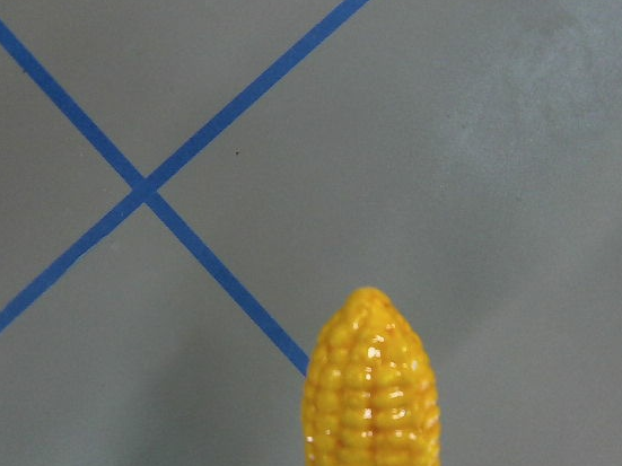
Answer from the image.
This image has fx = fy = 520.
1. Please tell me the depth of point (320,269) as seen from the camera. Roughly is fine.
0.32 m.
2. Please tell me the depth of point (264,413) as seen from the camera. Roughly is fine.
0.32 m.
3. Please tell me the depth of point (107,105) as seen from the camera. Roughly is fine.
0.32 m.
4. Please tell me the depth of point (271,151) as seen from the camera. Roughly is fine.
0.32 m.
5. Please tell me the depth of point (334,64) as seen from the camera. Roughly is fine.
0.31 m.
6. Please tell me the depth of point (450,187) as seen from the camera. Roughly is fine.
0.31 m.
7. Measure point (450,187) to point (107,105), straight line. Roughly is fine.
0.21 m.
